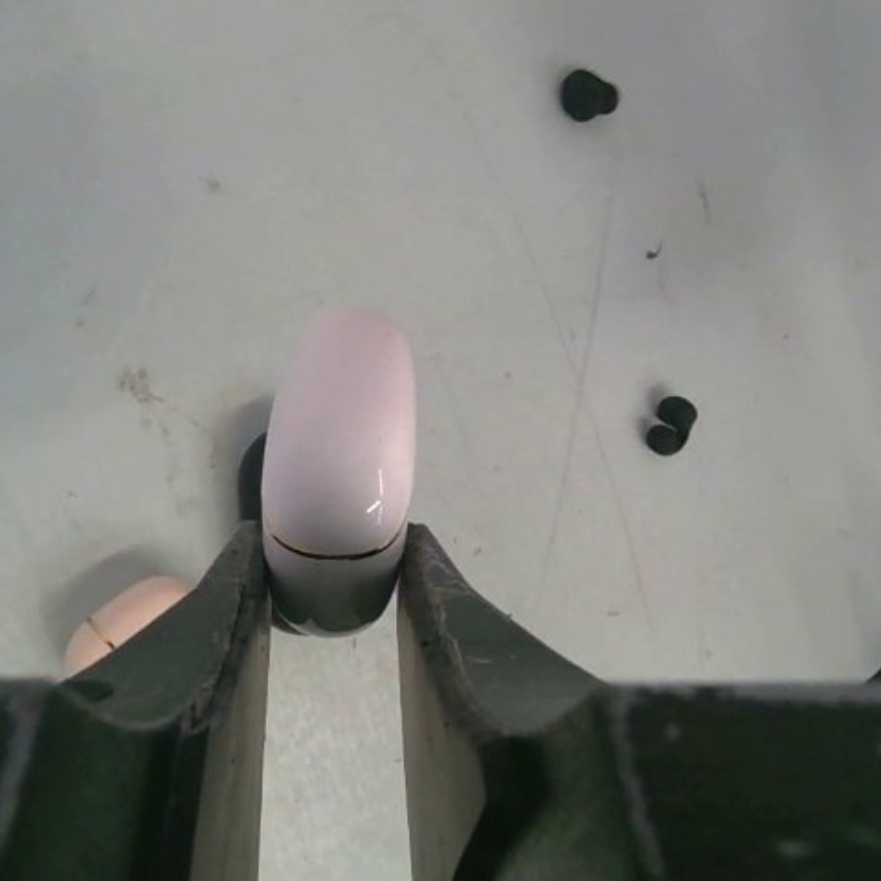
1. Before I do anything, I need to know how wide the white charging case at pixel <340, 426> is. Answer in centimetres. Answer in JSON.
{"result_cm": 2.3}
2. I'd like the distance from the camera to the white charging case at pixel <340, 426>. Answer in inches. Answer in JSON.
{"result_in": 4.7}
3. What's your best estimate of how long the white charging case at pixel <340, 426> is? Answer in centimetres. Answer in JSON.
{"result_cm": 5.4}
